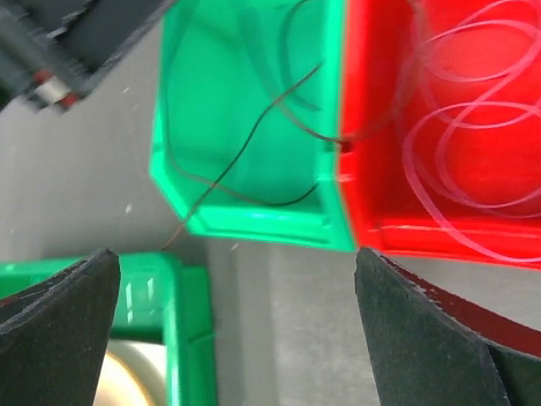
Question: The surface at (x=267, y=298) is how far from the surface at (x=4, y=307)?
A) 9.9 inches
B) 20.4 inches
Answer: A)

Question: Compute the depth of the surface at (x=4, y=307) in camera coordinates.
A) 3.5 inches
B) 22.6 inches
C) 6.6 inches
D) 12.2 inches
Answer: A)

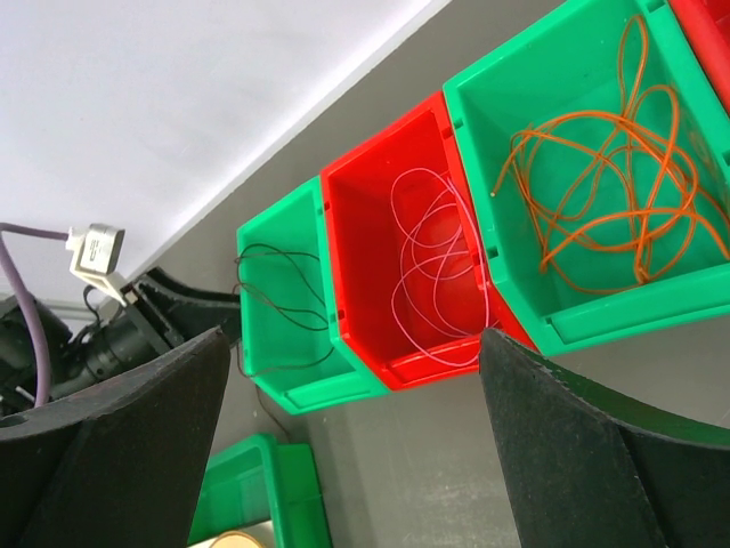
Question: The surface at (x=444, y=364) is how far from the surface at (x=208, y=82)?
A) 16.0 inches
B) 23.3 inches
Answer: A)

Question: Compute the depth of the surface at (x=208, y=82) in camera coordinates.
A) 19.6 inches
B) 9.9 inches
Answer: A)

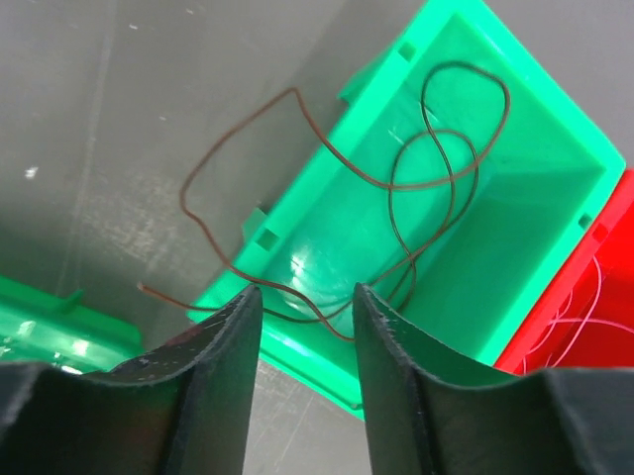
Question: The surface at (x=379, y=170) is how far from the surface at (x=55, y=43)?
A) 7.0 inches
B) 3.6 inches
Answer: A)

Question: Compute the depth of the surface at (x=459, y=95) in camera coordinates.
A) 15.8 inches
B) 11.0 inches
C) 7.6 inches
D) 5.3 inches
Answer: C)

